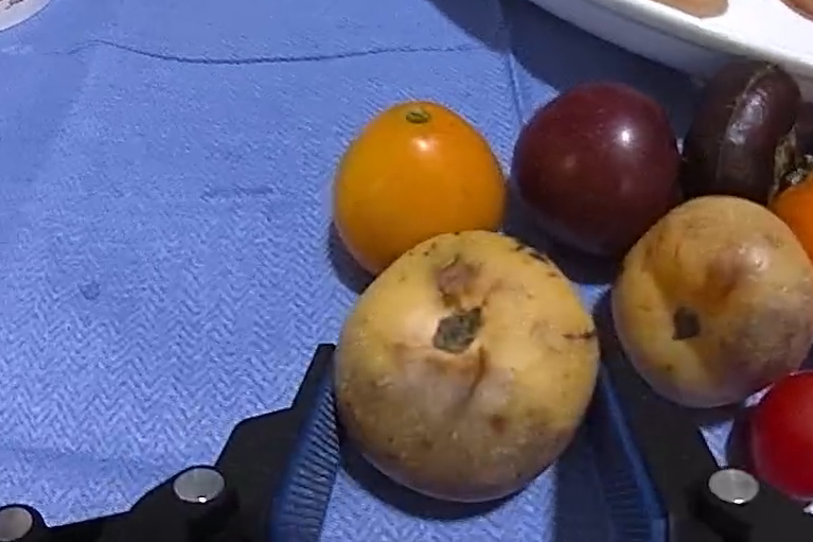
**Picture-wise, does getting the orange fruit @ (418, 175) to the round tan fruit @ (464, 366) require moving it down or up? Answer in JSON.**
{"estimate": "down"}

**Does the round tan fruit @ (464, 366) come in wider than 2.2 inches? Answer in JSON.**
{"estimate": false}

